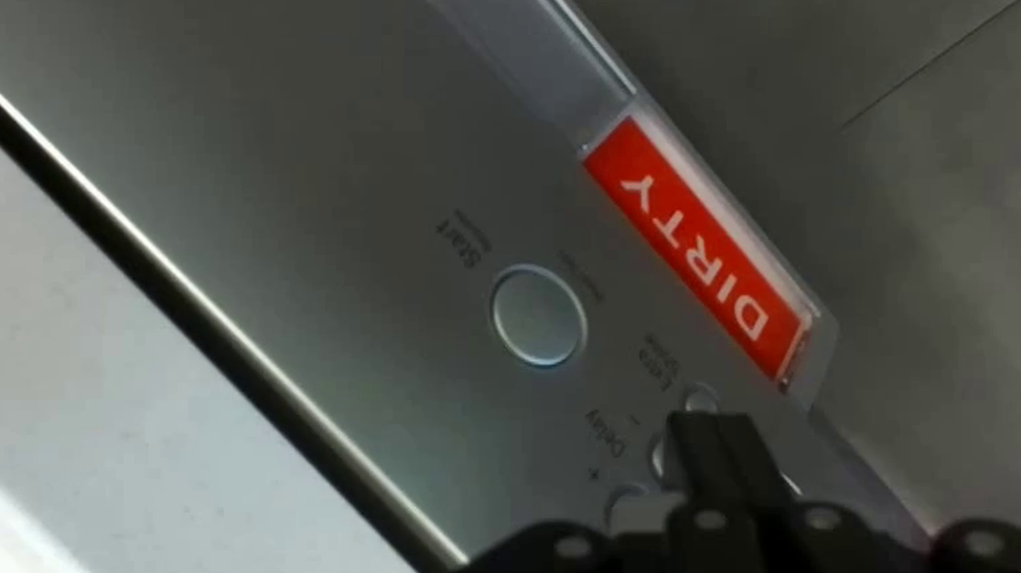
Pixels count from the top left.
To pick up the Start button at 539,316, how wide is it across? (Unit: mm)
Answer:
22 millimetres
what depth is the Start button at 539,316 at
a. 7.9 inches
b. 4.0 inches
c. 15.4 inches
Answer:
a. 7.9 inches
